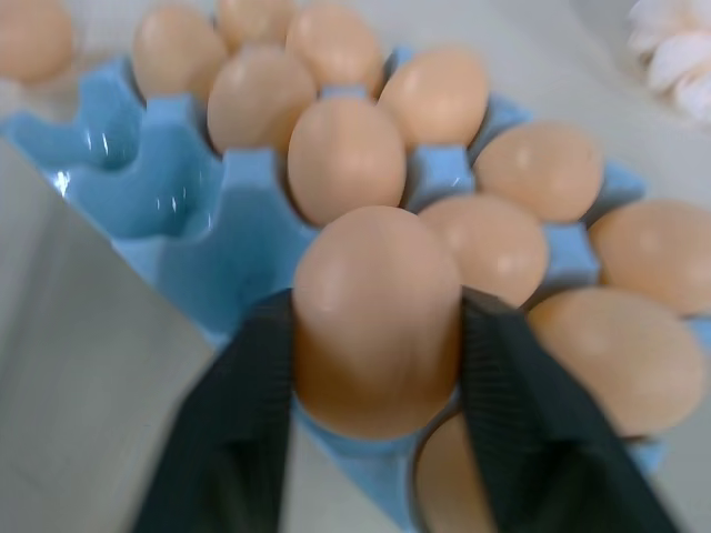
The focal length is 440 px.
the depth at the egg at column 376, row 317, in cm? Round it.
~8cm.
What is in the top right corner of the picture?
It is a pale, whitish, lumpy object that looks like garlic bulbs.
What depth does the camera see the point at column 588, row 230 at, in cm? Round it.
~17cm.
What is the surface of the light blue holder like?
It is glossy, with bright reflections in its molded hollows.
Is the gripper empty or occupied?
Occupied
